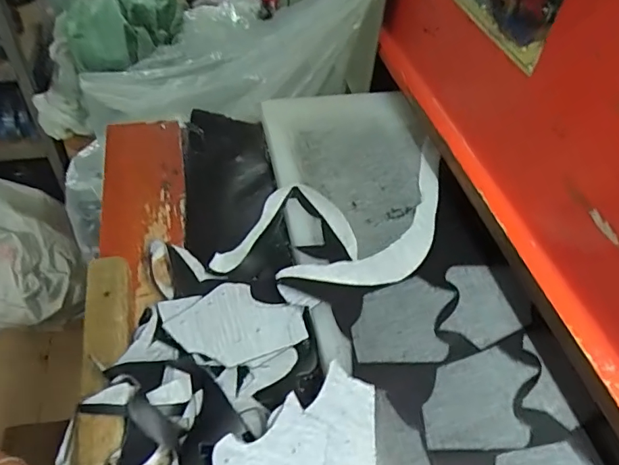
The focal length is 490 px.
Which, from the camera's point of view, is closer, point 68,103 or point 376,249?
point 376,249

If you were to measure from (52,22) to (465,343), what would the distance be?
126.8cm

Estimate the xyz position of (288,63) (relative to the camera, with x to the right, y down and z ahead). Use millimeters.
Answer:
(-35, -277, 803)

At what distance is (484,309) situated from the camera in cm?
57.0

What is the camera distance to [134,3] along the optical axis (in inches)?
46.13

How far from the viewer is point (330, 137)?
75.0cm

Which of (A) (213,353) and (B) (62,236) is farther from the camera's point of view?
(B) (62,236)

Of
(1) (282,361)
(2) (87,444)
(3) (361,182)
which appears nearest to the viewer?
(2) (87,444)

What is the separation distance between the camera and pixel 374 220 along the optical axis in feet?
2.115

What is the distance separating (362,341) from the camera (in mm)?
526

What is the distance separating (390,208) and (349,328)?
0.198m

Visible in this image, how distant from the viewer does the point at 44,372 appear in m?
1.428

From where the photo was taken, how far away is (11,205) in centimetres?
143.5

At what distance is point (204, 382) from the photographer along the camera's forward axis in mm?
491

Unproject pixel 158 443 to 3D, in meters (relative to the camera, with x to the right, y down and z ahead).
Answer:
(-0.135, 0.189, 0.439)

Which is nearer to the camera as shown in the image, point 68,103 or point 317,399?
point 317,399

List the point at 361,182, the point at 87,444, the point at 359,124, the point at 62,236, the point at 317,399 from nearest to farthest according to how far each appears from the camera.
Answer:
the point at 87,444, the point at 317,399, the point at 361,182, the point at 359,124, the point at 62,236

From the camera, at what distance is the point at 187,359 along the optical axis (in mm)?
501

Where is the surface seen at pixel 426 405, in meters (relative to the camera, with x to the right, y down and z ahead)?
(0.115, 0.170, 0.482)

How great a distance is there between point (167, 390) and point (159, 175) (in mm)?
339

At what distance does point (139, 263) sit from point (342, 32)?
47.9 cm

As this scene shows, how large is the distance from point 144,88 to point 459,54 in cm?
55.2

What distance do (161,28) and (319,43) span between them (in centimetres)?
69.6
